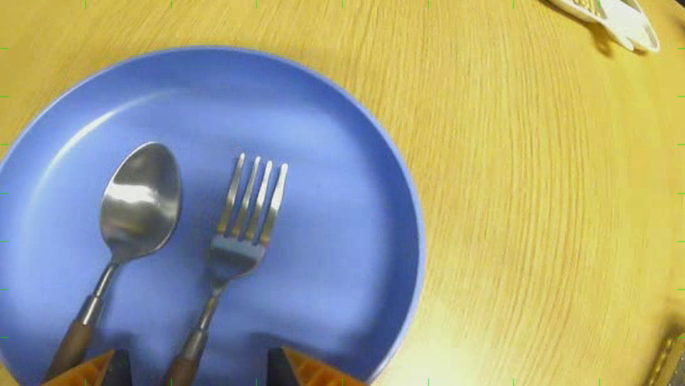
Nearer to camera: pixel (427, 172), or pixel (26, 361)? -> Pixel (26, 361).
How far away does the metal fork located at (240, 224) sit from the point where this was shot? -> 176 millimeters.
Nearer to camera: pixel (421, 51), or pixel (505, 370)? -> Pixel (505, 370).
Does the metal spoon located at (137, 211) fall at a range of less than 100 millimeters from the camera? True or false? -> False.
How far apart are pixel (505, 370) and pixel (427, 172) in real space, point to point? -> 121 millimeters.
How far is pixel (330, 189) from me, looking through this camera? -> 187 millimeters.
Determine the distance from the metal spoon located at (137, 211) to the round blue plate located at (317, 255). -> 84 millimeters.
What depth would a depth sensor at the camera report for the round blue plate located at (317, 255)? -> 175 millimeters.
